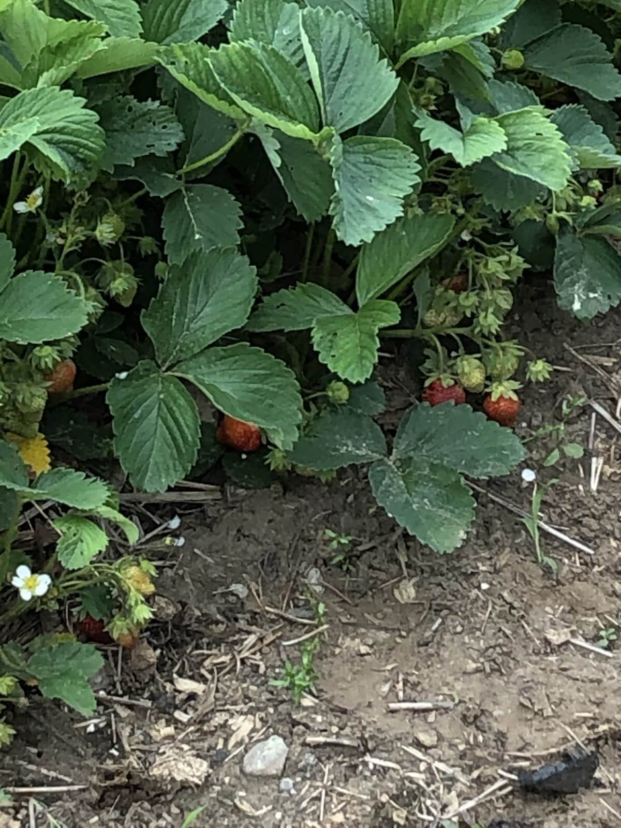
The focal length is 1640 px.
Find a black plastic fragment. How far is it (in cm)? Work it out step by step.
Pixel: (562, 773)
Endpoints: (520, 786), (599, 763)
Apparent size = √((599 - 520)² + (786 - 763)²) = 82 px
Actual size ≈ 4.6 cm
Distance = focal length × actual size / apparent size = 1640 × 4.6 / 82 = 92.0 cm
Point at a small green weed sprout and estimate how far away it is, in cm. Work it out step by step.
Pixel: (535, 525)
Endpoints: (535, 480), (555, 577)
Apparent size = √((555 - 535)² + (577 - 480)²) = 99 px
Actual size ≈ 6.3 cm
Distance = focal length × actual size / apparent size = 1640 × 6.3 / 99 = 104.4 cm
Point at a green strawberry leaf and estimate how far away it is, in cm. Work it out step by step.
Pixel: (457, 441)
Endpoints: (399, 427), (523, 455)
Apparent size = √((523 - 399)² + (455 - 427)²) = 127 px
Actual size ≈ 7.8 cm
Distance = focal length × actual size / apparent size = 1640 × 7.8 / 127 = 100.7 cm
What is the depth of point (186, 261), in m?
0.96
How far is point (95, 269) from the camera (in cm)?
102.7
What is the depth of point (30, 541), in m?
1.00
